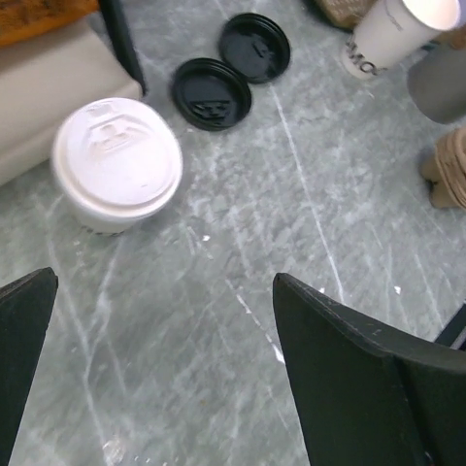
Question: Teleop check — nudging the hand 30 cm forward, would it still be short of the white cup at (116, 159)? Yes or no?
Answer: no

Question: Operator question: is the white cup at (116, 159) to the gripper's left in this view? Yes or no?
Answer: yes

